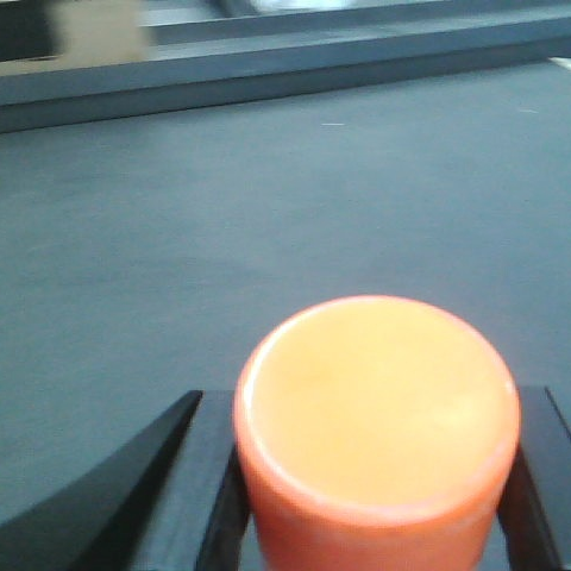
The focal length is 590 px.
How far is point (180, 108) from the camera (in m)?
0.89
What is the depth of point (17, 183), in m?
0.72
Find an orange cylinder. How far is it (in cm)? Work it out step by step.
Pixel: (378, 405)
Endpoints: (237, 433), (518, 433)
Size in pixels = 518 - 237 = 281 px
True size ≈ 4.5 cm
Depth = focal length * true size / size in pixels = 590 * 4.5 / 281 = 9.4 cm
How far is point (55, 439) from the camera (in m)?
0.44
